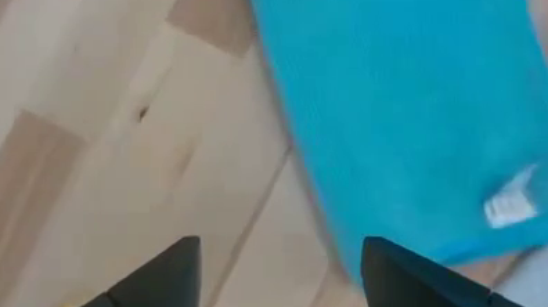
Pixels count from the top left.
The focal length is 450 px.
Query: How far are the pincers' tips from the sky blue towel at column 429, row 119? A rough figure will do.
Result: 16 cm from the fingertips.
